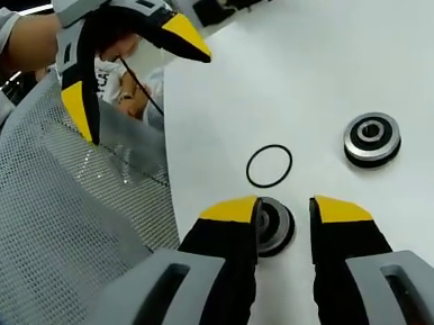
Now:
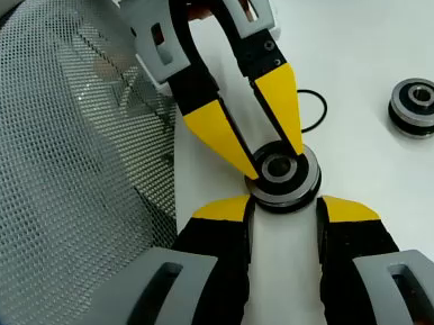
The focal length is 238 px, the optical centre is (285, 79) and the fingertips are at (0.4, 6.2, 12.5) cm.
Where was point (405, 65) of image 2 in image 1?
[359, 98]
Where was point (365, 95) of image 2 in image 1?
[323, 137]
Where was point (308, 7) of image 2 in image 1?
[267, 54]
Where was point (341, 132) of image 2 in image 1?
[305, 178]
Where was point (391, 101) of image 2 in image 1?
[345, 143]
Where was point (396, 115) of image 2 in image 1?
[350, 155]
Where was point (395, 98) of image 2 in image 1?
[347, 140]
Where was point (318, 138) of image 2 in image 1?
[286, 188]
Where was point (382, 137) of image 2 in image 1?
[343, 175]
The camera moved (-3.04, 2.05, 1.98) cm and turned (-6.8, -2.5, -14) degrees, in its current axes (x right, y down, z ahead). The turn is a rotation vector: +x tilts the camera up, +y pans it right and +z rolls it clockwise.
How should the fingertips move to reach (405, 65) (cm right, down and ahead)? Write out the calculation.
In image 1: (359, 98)
Lens distortion: too large to triangulate
Depth ≈ 18.9 cm
Right of the camera ≈ 10.5 cm
Down from the camera ≈ -1.2 cm
From the fingertips = (right, down, depth) − fingertips = (10.5, -1.2, 18.9) − (0.4, 6.2, 12.5) = (10.1, -7.4, 6.4) cm
Between the fingers? no
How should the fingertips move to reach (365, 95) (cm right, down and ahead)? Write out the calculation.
In image 1: (323, 137)
Lens distortion: small
Without the rotation = (323, 137) rotated by (6.8, 2.5, 14) degrees = (321, 117)
Parallax in x = 321 − 365 = -44 px
Pixels from centre = 321 − 285 = 36 px
Depth = (focal length × move right − pixels from centre × move ahead) / parallax = (238 × (-3.04) − 36 × 1.98) / (-44) = (-723.52 − 71.28) / (-44) = -794.8 / (-44) = 18.1 cm
Right of the camera ≈ 6.4 cm
Down from the camera ≈ 1.3 cm
From the fingertips = (right, down, depth) − fingertips = (6.4, 1.3, 18.1) − (0.4, 6.2, 12.5) = (6.0, -4.9, 5.6) cm
Between the fingers? no
